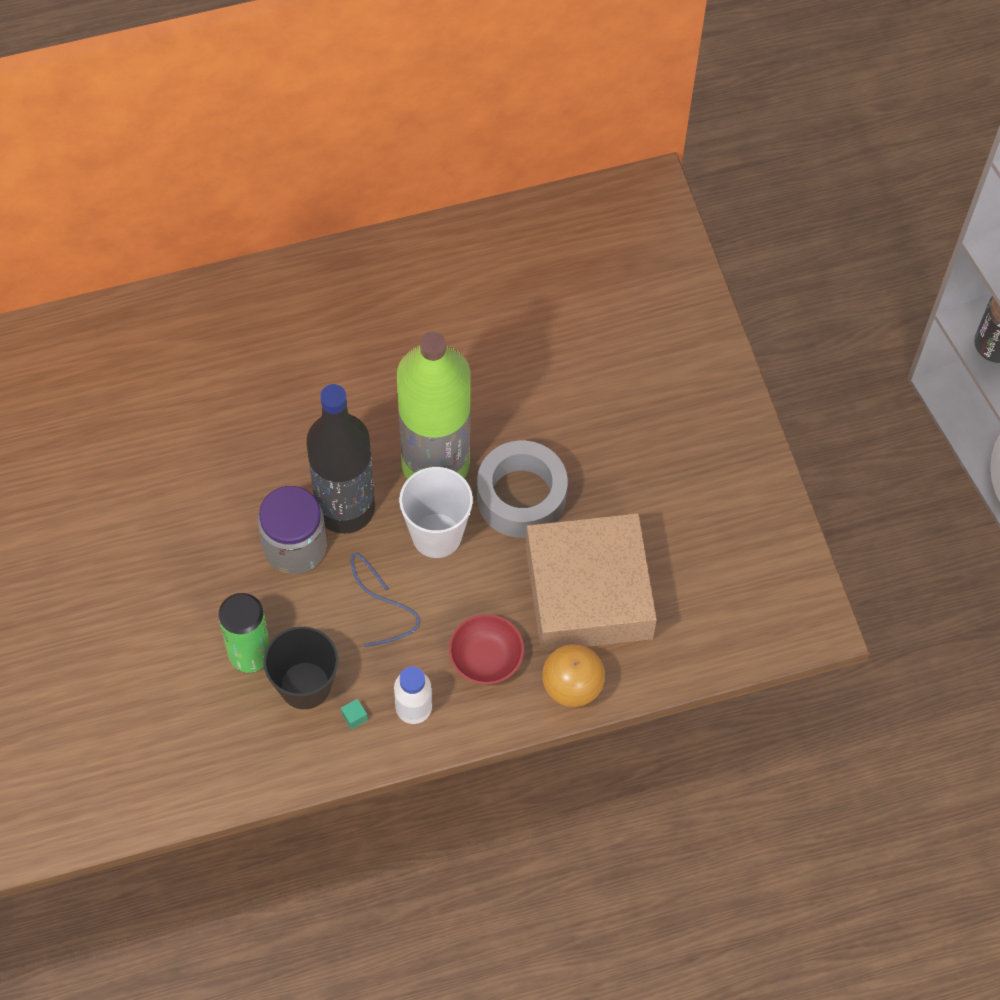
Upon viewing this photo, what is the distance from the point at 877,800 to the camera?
11.322 ft

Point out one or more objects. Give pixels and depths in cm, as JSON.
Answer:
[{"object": "box", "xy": [590, 582], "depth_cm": 282.3}, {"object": "bottle", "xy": [434, 407], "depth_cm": 273.3}]

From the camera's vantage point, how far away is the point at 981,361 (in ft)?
11.554

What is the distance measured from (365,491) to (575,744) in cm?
79.7

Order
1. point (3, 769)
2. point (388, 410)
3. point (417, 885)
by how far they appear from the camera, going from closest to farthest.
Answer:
point (3, 769), point (388, 410), point (417, 885)

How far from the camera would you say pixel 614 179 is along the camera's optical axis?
10.334ft

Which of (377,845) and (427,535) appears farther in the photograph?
(377,845)

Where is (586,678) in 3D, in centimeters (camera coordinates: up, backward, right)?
(-21.4, -276.8, 10.4)

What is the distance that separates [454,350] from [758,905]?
108.8 cm

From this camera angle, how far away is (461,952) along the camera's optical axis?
3343 mm

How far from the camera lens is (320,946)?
10.970ft

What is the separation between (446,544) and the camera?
2.856 m

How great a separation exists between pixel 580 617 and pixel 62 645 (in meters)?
0.640

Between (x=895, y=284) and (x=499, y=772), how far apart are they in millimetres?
1077

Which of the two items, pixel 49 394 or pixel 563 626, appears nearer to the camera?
pixel 563 626

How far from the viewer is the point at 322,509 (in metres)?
2.873

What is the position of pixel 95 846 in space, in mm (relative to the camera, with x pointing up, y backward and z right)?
(-411, -2738, -480)

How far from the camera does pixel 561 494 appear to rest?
289.1cm
